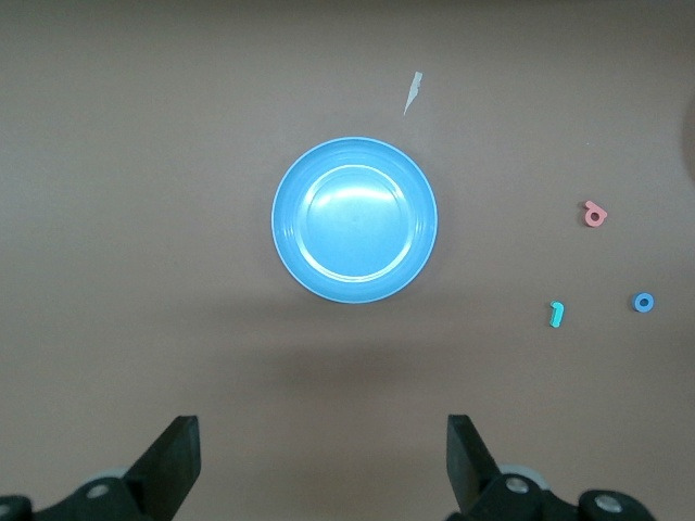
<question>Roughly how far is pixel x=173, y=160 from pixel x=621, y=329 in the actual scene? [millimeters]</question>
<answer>roughly 610 mm</answer>
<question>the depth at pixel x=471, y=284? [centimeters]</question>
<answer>It's about 53.5 cm away.</answer>
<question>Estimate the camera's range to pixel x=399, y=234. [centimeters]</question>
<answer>About 52.1 cm.</answer>
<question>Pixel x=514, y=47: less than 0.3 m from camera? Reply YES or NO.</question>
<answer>NO</answer>
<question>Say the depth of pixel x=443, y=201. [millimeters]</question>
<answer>Somewhere near 525 mm.</answer>
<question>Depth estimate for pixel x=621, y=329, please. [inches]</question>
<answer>Roughly 21.4 in.</answer>
